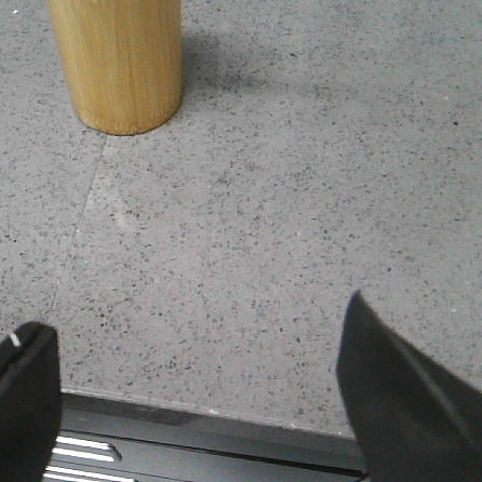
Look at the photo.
Operator: What's the offset between my fingertips and the bamboo cylinder seen at (116, 12), per axis of my own frame?
Robot: Left by 4.2 cm, up by 7.0 cm and forward by 21.0 cm.
